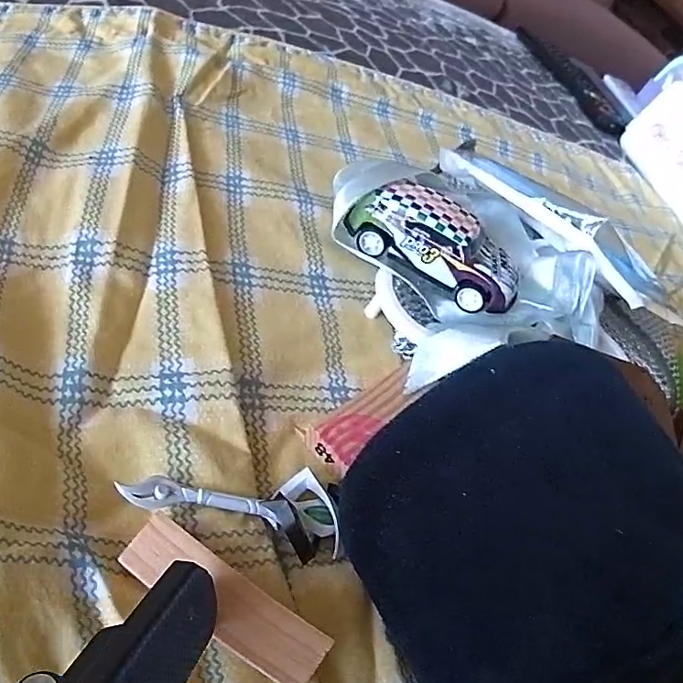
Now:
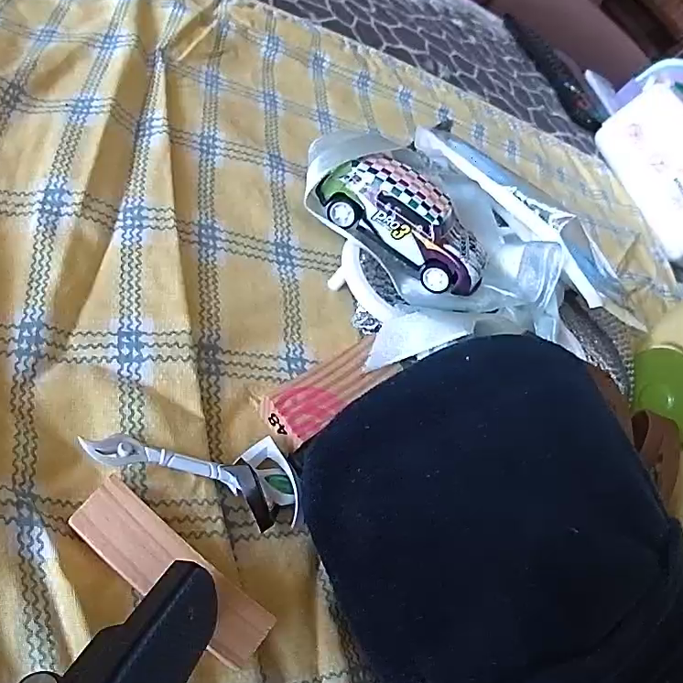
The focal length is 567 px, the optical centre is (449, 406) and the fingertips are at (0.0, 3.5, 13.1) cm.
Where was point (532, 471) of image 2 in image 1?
[577, 478]
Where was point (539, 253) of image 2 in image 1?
[571, 262]
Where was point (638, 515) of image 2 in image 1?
out of view
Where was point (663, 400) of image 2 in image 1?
out of view
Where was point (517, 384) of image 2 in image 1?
[549, 391]
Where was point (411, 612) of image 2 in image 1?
[466, 629]
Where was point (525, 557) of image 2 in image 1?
[574, 564]
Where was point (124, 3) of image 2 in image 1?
[136, 53]
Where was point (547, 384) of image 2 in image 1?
[579, 387]
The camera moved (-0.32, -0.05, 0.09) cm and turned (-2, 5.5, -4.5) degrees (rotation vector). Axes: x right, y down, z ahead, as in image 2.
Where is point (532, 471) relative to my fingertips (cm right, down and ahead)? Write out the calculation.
In image 1: (577, 478)
Lens distortion: too large to triangulate
Depth by eye ~ 15.7 cm
Right of the camera = (x - centre x) * depth / focal length = (532 - 449) * 15.7 / 567 = 2.3 cm
Down from the camera = (y - centre y) * depth / focal length = (471 - 406) * 15.7 / 567 = 1.8 cm
Offset = (right, down, depth) - fingertips = (2.3, 1.8, 15.7) - (0.0, 3.5, 13.1) = (2.3, -1.7, 2.6) cm
Would the fingertips close on that exact spot? no
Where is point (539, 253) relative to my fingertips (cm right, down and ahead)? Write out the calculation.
In image 1: (571, 262)
Lens distortion: too large to triangulate
Depth by eye ~ 21.9 cm
Right of the camera ~ 3.6 cm
Down from the camera ~ -6.1 cm
Offset = (right, down, depth) - fingertips = (3.6, -6.1, 21.9) - (0.0, 3.5, 13.1) = (3.6, -9.6, 8.8) cm
Would the fingertips close on that exact spot? no
